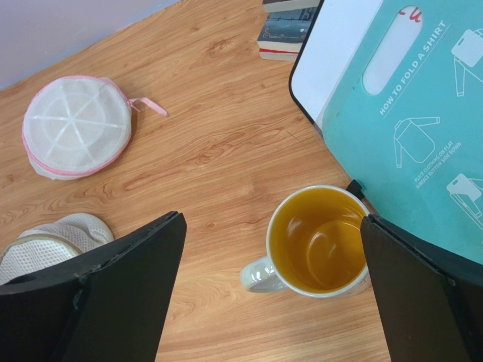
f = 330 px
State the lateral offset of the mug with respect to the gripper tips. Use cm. right by 4.5
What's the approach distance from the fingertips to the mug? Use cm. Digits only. 7.3
